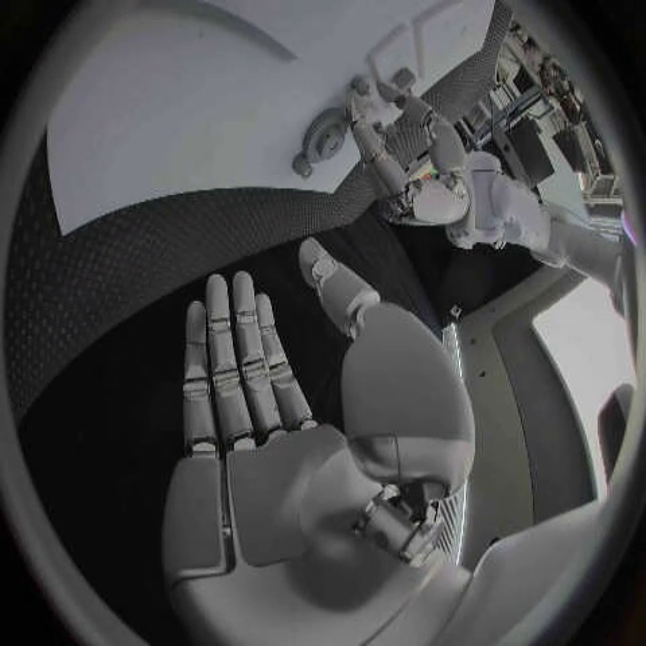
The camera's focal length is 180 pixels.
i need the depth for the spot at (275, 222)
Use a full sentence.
In this image, the depth of the spot at (275, 222) is roughly 27.5 centimetres.

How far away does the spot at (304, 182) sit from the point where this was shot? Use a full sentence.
The distance from the camera to the spot at (304, 182) is 23.2 centimetres.

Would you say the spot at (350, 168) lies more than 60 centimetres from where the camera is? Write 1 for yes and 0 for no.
0

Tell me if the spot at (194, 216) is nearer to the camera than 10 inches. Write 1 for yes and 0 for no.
1

